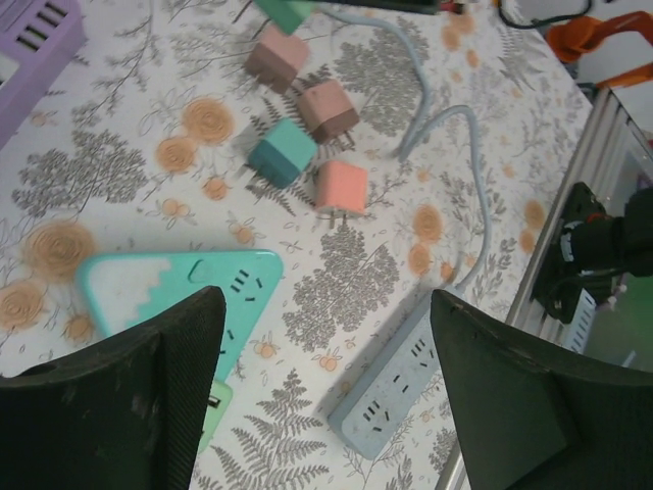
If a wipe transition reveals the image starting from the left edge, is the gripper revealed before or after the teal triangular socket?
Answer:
after
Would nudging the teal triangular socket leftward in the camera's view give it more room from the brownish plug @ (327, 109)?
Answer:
yes
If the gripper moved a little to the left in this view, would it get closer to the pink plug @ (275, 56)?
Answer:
yes
